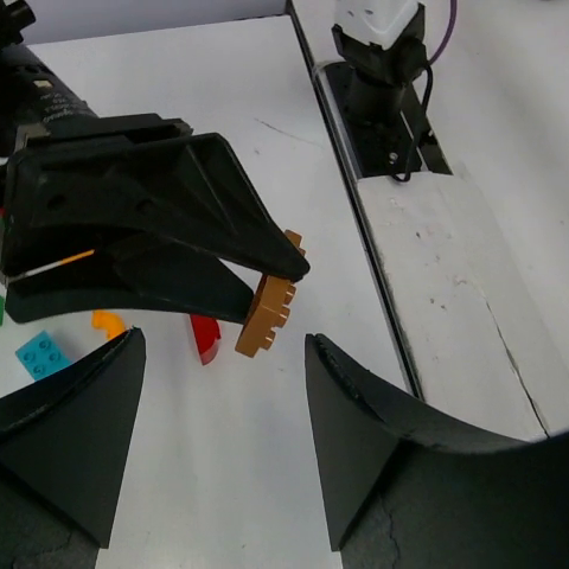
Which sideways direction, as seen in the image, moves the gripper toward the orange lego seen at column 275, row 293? right
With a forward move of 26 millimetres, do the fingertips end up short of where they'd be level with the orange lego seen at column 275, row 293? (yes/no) yes
